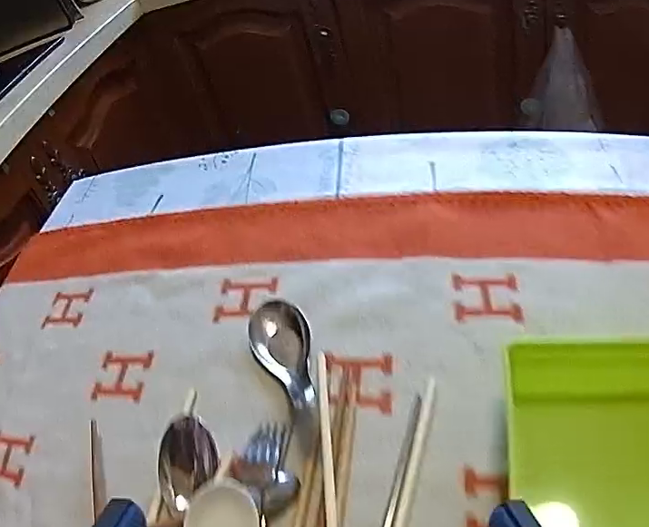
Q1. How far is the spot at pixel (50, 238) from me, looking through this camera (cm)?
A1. 54.4

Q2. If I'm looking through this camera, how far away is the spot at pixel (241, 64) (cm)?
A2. 100.2

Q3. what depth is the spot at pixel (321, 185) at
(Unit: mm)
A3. 502

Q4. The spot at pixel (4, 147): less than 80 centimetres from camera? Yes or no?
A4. yes

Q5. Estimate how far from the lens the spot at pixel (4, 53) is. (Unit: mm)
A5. 892

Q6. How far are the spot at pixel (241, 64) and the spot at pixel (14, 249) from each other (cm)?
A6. 56.2

